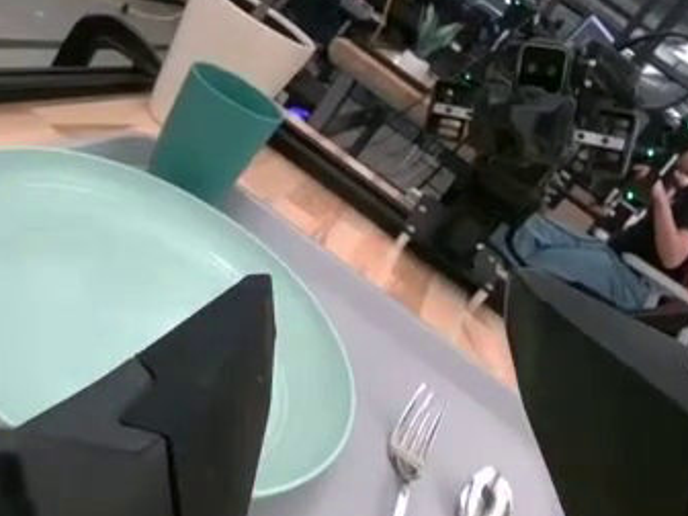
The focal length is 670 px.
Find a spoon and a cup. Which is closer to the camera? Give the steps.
Spoon: pixel (488, 494), depth ~ 41.7 cm
Cup: pixel (224, 119), depth ~ 46.7 cm
Comparison: 41.7 < 46.7
Closer: spoon
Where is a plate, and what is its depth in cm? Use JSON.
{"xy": [60, 256], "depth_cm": 37.9}
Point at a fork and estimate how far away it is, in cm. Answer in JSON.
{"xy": [418, 420], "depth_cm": 46.0}
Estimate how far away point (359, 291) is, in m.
0.553
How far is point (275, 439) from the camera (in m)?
0.359
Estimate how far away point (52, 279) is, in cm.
35.8
